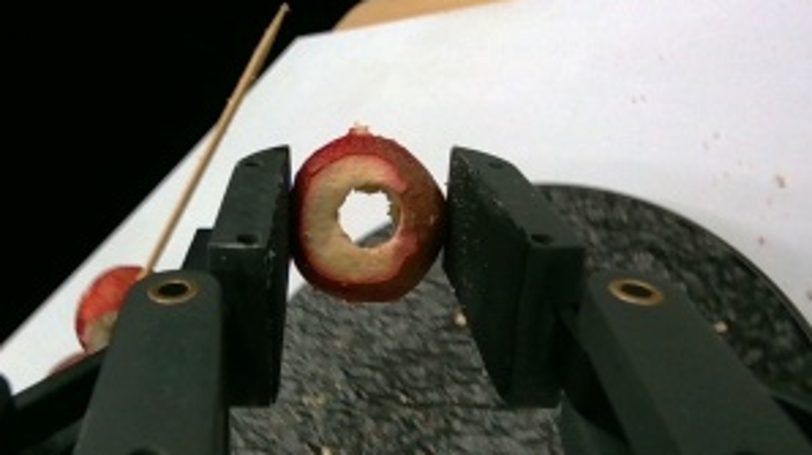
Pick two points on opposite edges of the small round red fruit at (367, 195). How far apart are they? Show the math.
True size ~ 3.0 cm
Endpoints: (367, 132), (367, 301)
Apparent size = 301 - 132 = 169 px
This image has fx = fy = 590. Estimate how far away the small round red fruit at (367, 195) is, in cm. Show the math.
Depth = focal length * true size / apparent size = 590 * 3.0 / 169 = 10.5 cm
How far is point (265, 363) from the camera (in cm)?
7.7
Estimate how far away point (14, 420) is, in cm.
6.0
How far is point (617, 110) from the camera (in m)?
0.282
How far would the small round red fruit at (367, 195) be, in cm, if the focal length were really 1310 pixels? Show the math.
Depth = focal length * true size / apparent size = 1310 * 3.0 / 169 = 23.3 cm
